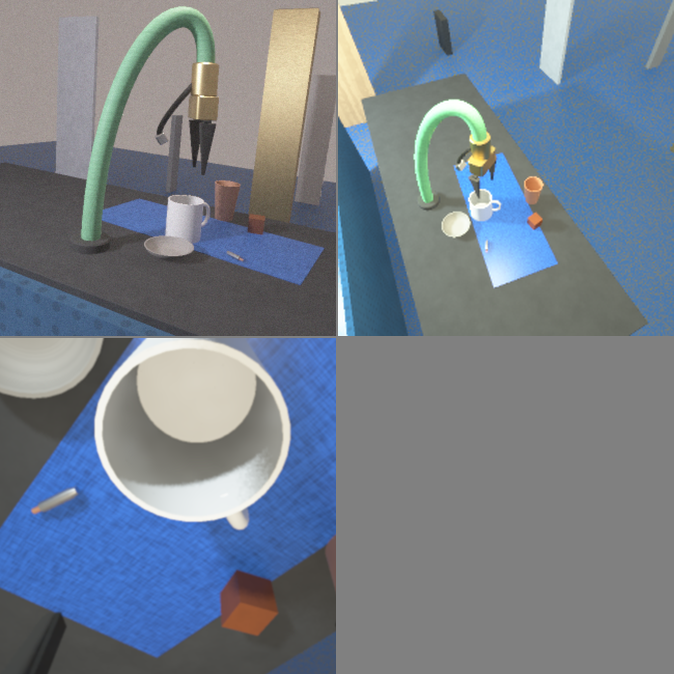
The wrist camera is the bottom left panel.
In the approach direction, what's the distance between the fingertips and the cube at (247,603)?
roughly 135 mm
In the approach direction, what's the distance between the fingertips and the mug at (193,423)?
roughly 168 mm
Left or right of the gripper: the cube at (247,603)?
right
